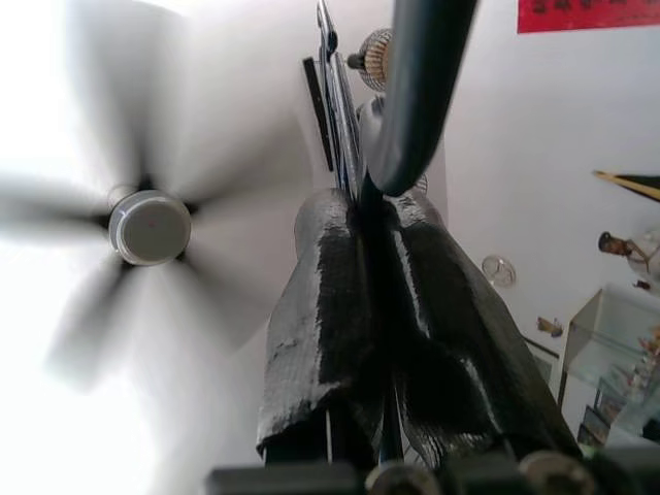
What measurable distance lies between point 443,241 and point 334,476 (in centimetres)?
3.8

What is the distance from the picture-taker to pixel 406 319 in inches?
2.39

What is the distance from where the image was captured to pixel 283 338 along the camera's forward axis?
60 mm

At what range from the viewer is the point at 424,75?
5.6cm

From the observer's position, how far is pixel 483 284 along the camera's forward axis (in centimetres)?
6.3

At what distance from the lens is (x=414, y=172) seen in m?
0.064

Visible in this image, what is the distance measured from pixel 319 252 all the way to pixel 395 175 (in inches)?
0.66

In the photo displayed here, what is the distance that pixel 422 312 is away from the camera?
2.31 inches

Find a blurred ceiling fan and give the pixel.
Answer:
(149, 227)

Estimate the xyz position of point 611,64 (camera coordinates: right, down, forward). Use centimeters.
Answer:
(52.0, -33.1, 77.0)

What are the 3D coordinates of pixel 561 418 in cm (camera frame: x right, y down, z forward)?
(3.6, 2.7, 6.4)

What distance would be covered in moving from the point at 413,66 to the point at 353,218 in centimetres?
2.8

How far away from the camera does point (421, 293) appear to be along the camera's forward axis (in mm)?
59

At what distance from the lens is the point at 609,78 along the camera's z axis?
776mm
